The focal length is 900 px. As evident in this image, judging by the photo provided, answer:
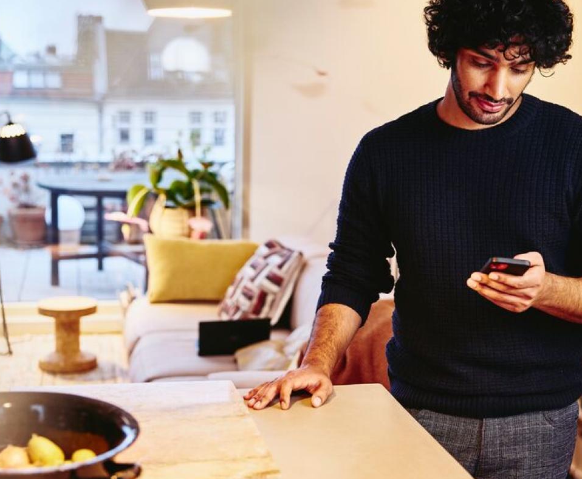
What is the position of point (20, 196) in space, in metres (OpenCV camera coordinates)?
(-1.39, -0.22, 4.57)

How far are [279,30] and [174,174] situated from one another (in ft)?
3.05

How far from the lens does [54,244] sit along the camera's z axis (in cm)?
468

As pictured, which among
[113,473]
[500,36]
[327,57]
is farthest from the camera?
[327,57]

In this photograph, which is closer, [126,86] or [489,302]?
[489,302]

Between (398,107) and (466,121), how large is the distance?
2951mm

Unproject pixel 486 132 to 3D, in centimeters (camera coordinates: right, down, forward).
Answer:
(31, -17, 145)

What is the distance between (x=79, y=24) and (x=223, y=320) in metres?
1.88

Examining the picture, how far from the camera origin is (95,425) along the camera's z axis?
778mm

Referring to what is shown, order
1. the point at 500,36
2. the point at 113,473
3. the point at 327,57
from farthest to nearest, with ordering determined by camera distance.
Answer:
1. the point at 327,57
2. the point at 500,36
3. the point at 113,473

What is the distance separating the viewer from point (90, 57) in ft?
14.8

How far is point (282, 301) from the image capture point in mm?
3564

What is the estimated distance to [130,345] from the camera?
3682mm

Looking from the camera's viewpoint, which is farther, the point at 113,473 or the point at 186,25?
the point at 186,25

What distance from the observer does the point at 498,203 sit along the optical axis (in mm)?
1401

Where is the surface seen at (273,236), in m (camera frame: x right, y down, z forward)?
(-0.09, -0.01, 4.47)

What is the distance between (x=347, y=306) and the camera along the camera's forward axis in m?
1.49

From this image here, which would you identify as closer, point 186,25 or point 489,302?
point 489,302

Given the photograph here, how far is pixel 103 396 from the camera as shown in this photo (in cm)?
118

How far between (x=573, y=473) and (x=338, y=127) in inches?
77.2

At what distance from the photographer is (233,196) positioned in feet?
15.2

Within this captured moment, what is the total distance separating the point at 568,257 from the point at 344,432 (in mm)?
510

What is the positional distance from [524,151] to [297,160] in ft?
9.88
